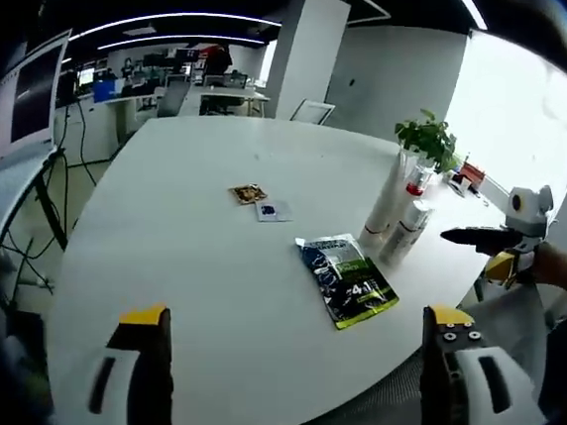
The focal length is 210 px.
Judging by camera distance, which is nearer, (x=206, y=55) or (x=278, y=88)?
(x=278, y=88)

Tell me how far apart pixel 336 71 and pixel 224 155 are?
3.704m

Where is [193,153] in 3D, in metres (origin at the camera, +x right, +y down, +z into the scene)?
(-0.265, -0.174, 0.558)

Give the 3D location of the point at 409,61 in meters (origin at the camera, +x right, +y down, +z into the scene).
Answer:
(1.705, -2.124, 1.927)

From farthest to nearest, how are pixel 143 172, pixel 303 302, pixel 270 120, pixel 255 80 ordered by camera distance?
pixel 255 80, pixel 270 120, pixel 143 172, pixel 303 302

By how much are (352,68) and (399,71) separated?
38.18 inches

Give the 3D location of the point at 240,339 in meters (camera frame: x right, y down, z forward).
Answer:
(-0.050, 0.138, 0.195)

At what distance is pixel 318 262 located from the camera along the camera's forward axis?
12.12 inches

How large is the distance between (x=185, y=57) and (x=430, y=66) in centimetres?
477.3

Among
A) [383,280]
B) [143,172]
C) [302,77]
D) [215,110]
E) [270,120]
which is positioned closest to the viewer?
[383,280]

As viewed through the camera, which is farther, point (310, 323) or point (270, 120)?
point (270, 120)

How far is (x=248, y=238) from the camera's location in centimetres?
32.8

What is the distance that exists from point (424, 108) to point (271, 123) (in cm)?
224.3

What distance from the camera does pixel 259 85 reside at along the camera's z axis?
4685 mm

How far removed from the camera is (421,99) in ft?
6.448

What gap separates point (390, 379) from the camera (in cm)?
16.6

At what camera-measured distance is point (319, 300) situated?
256 mm

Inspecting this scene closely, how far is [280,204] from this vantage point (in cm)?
42.1

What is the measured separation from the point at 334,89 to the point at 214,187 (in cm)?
374.0

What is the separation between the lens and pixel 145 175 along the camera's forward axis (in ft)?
1.359

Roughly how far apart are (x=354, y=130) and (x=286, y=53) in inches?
64.24

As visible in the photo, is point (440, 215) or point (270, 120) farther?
point (270, 120)

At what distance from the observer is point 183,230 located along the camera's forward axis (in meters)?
0.310
